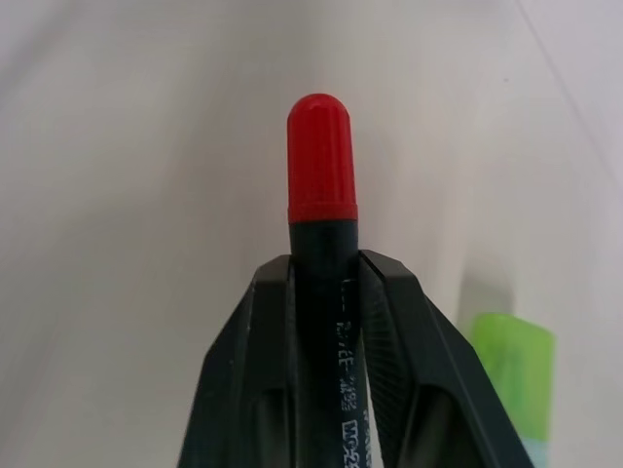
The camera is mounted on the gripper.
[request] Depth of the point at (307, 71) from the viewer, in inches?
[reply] Roughly 5.7 in from the viewpoint.
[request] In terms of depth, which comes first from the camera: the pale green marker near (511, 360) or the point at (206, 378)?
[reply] It's the point at (206, 378).
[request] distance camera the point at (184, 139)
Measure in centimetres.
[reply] 12.2 cm or so.
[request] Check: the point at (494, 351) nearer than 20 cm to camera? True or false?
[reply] True.
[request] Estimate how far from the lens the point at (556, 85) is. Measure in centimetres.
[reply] Estimated at 19.4 cm.
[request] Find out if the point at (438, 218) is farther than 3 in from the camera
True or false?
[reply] True.
